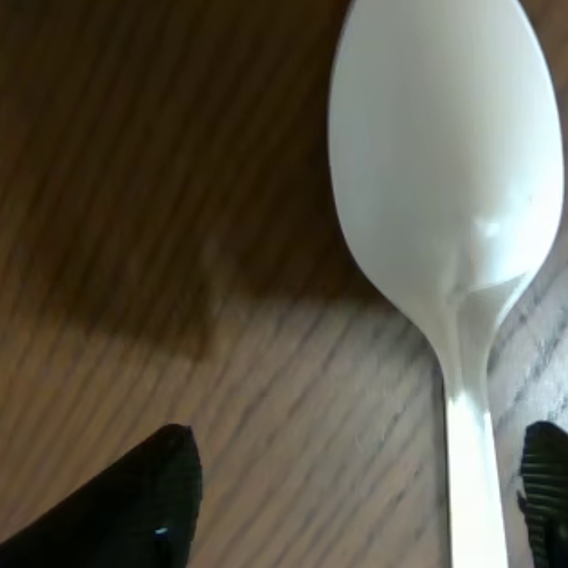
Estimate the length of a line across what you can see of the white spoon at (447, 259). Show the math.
Real size ≈ 3.2 cm
Endpoints: (357, 259), (543, 259)
Apparent size = 543 − 357 = 186 px
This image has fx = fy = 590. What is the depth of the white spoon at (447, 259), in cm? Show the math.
Distance from the camera = focal length × real size / apparent size = 590 × 3.2 / 186 = 10.2 cm
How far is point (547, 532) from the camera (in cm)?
8.5
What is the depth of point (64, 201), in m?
0.104
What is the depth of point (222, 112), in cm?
9.8
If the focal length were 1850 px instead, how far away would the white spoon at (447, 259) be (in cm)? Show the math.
Distance from the camera = focal length × real size / apparent size = 1850 × 3.2 / 186 = 31.8 cm
